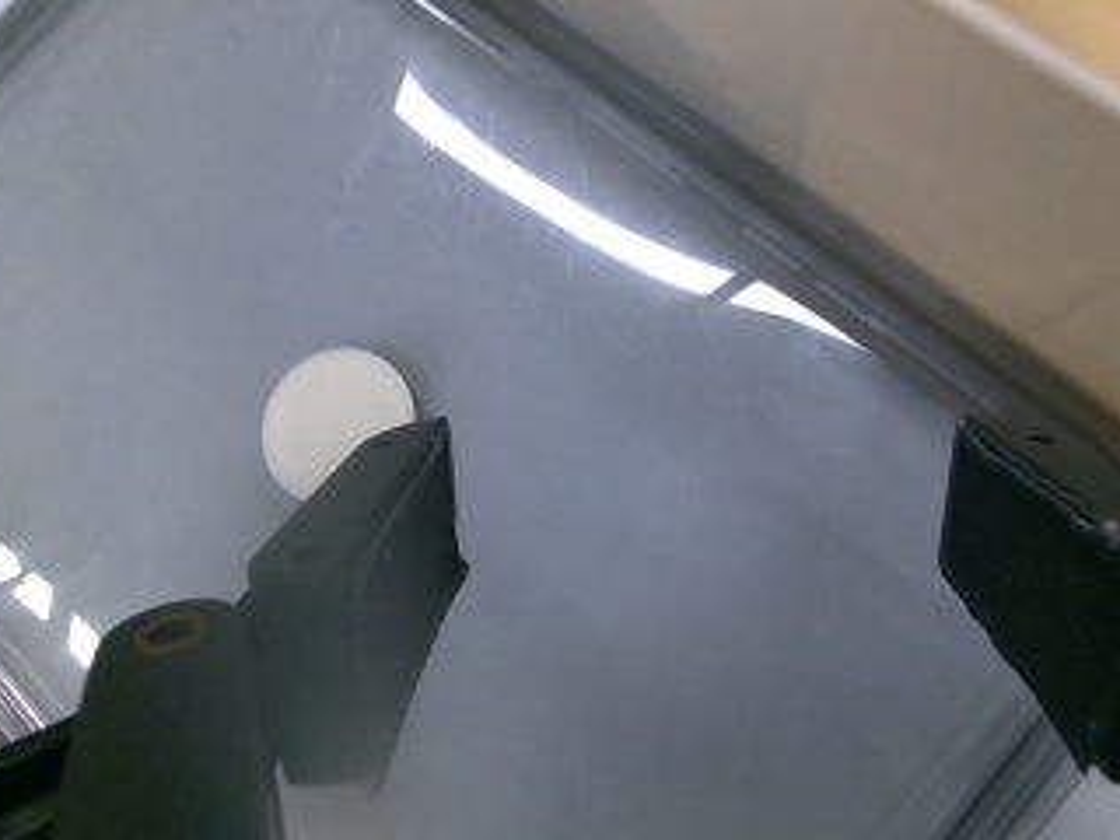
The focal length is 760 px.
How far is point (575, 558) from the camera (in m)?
0.159
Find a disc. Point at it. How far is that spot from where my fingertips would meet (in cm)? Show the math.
Where the fingertips would meet: at (692, 463), depth ≈ 11.2 cm
Disc: at (334, 418), depth ≈ 16.7 cm
Ahead = object depth - fingertip depth = 16.7 - 11.2 = 5.5 cm
Right of the fingertips ≈ -7.5 cm
Down from the fingertips ≈ -0.7 cm
Distance = √(ahead² + right² + down²) = √(5.5² + (-7.5)² + (-0.7)²) = 9.3 cm
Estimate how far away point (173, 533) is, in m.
0.171
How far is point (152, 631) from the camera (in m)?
0.065
